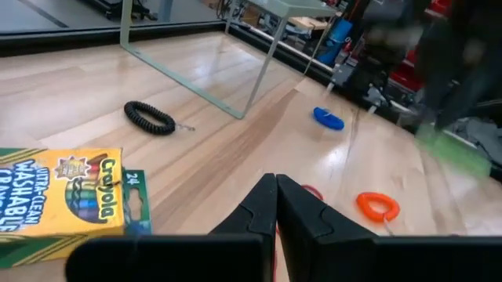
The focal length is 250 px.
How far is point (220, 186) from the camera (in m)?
0.244
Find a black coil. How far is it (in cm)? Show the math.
Location: (133, 106)
Edge pixels: (124, 106), (173, 131)
Size in the image = sqrt((173 - 124)**2 + (131 - 106)**2) = 55 px
Actual size ~ 6.1 cm
Distance = focal length * actual size / size in the image = 250 * 6.1 / 55 = 27.7 cm
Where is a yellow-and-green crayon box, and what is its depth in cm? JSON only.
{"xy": [61, 200], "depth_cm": 15.6}
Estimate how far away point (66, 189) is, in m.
0.163
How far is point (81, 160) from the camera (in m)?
0.182
